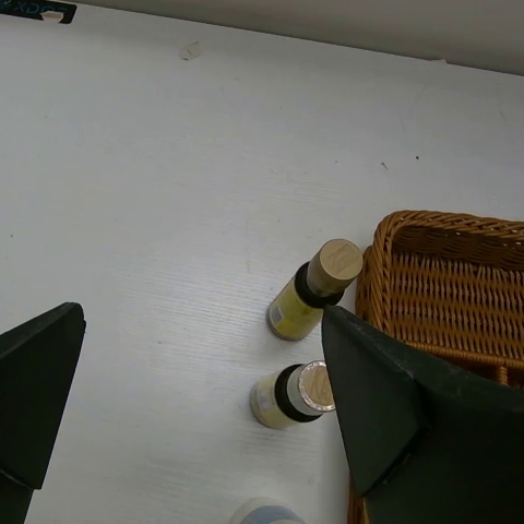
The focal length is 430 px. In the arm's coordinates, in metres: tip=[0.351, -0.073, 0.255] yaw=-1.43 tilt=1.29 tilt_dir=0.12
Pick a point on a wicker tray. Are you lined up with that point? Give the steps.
Wicker tray: at (472, 289)
Spot straight below the gripper: (186, 395)
Error right in the picture: about 0.275 m
Error up in the picture: about 0.102 m
Picture right, in the arm's axes = (cos(yaw), sin(yaw)) = (cos(-1.43), sin(-1.43)) = (0.140, -0.990)
Picture up, in the arm's axes = (-sin(yaw), cos(yaw)) = (0.990, 0.140)
Move = error right * picture right + error up * picture up = 0.275 * (0.140, -0.990) + 0.102 * (0.990, 0.140) = (0.139, -0.258) m
Target = tip + move = (0.351, -0.073) + (0.139, -0.258) = (0.490, -0.331) m
Length of the move = sqrt(0.139^2 + (-0.258)^2) = 0.293 m
Lined up (within 0.02 m)? 0.293 >= 0.02, so no
